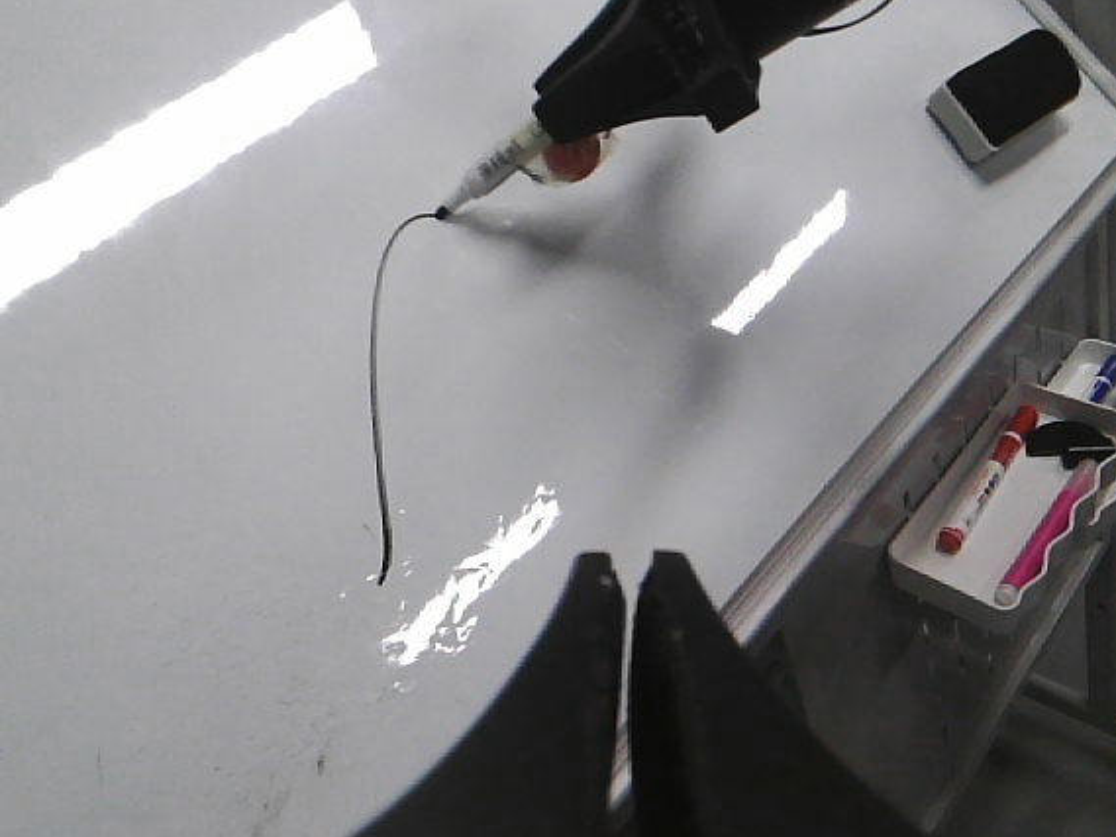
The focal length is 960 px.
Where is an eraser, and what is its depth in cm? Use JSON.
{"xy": [1026, 81], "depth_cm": 62.0}
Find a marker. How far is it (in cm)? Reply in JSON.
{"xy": [987, 479], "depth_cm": 66.5}
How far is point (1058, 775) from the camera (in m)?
1.208
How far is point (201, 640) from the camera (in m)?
0.352
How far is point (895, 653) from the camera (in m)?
0.670
